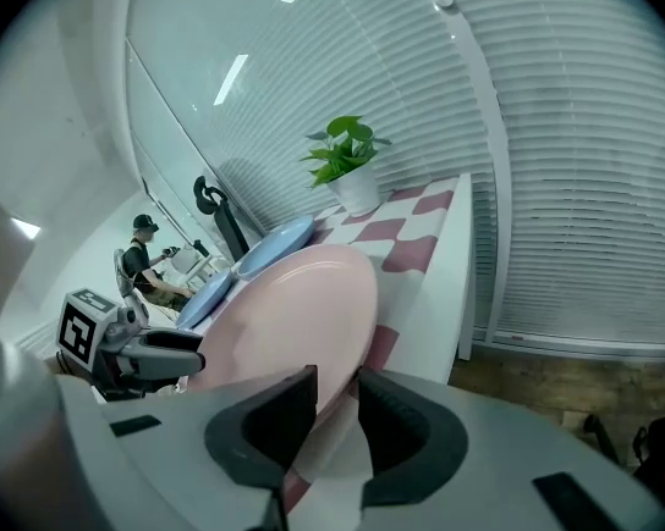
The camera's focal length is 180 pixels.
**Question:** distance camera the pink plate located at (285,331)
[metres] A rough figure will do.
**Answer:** 0.20m.

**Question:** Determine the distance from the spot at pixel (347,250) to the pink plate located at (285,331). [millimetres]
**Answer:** Close to 117mm.

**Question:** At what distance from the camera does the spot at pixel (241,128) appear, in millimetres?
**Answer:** Around 580mm.

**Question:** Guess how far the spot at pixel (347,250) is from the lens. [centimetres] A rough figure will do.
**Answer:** Roughly 20cm.

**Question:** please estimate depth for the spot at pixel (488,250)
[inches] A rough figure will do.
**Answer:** It's about 16in away.

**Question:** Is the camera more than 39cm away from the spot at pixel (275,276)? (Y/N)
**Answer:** N

